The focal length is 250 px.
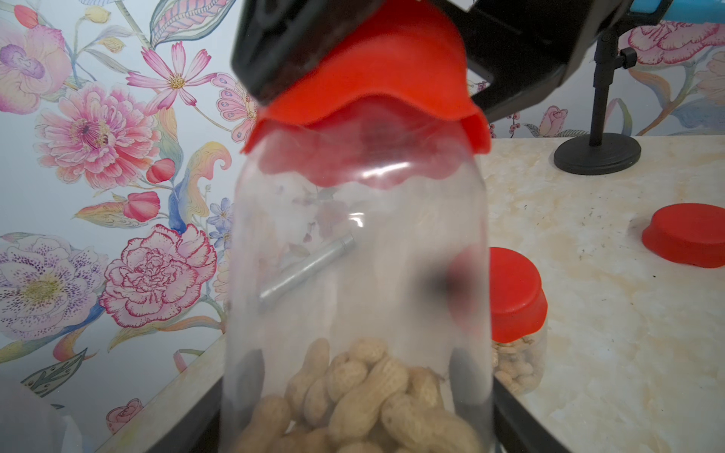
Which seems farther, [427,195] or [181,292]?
[181,292]

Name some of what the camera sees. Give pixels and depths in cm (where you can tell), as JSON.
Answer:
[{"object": "peanuts", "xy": [360, 399]}, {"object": "held jar", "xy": [352, 275], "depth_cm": 5.9}]

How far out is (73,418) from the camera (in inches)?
14.11

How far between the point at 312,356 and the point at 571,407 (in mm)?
298

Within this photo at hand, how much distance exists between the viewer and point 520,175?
0.489m

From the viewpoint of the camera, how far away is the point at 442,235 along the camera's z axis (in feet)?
0.218

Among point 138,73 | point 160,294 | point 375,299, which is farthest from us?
point 160,294

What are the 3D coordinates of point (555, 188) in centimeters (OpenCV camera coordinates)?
(33.2, -5.0, 43.0)

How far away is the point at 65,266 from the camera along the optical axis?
12.81 inches

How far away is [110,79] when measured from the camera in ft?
1.048

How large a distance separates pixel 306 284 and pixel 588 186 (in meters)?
0.518

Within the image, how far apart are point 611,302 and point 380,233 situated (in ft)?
1.147

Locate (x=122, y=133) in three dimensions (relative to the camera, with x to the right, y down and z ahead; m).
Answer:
(-0.313, -0.108, 0.335)

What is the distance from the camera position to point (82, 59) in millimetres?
302

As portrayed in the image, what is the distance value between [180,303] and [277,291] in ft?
1.492

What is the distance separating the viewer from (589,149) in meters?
0.445

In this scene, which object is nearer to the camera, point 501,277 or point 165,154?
point 501,277

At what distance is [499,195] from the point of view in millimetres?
468
